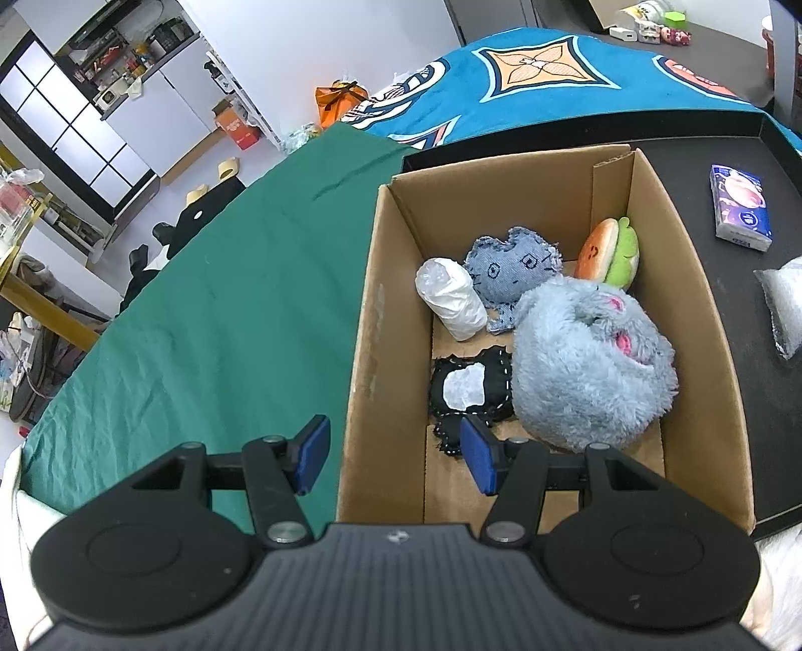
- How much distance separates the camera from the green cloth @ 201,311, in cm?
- Around 39.8 centimeters.
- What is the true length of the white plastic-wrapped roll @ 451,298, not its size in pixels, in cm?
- 5.2 centimeters or so.
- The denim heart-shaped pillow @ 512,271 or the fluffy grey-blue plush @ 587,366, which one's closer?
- Pretty sure it's the fluffy grey-blue plush.
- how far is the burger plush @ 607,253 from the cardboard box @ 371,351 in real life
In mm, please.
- Roughly 130 millimeters in a straight line.
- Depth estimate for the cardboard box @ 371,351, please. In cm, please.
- Approximately 15.1 centimeters.
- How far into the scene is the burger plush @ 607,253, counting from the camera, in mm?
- Estimated at 168 millimeters.
